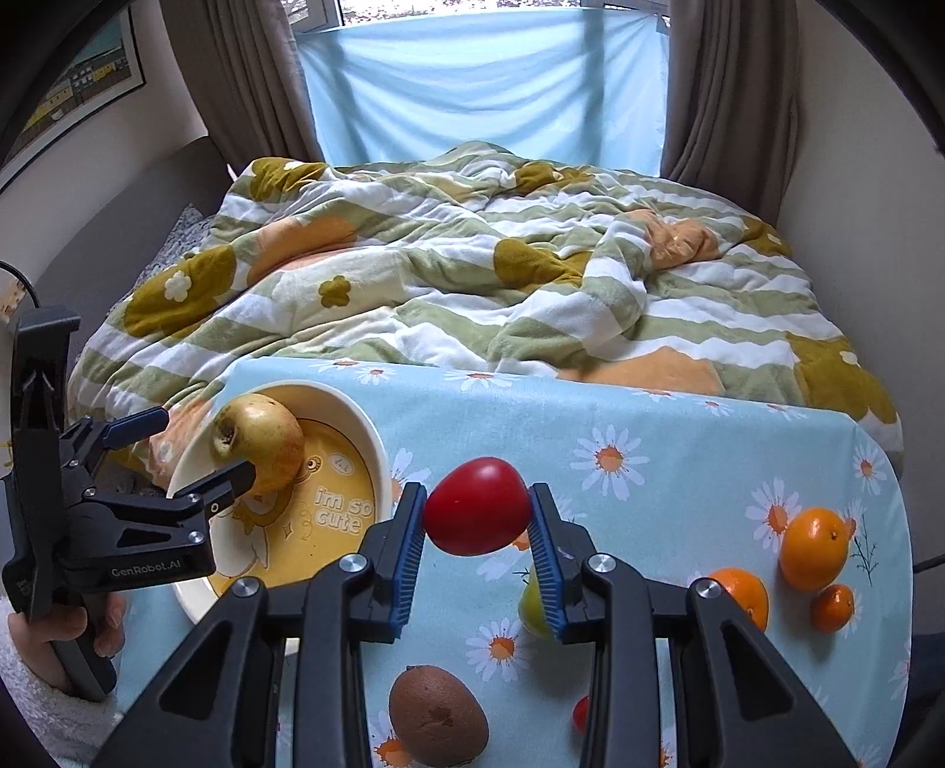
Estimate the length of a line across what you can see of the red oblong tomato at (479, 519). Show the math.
Physical size ≈ 2.8 cm
Edge pixels: (460, 465), (491, 551)
Apparent size = √((491 − 460)² + (551 − 465)²) = 91 px
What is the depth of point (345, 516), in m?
0.223
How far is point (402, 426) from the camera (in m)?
0.266
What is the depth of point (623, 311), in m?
0.502
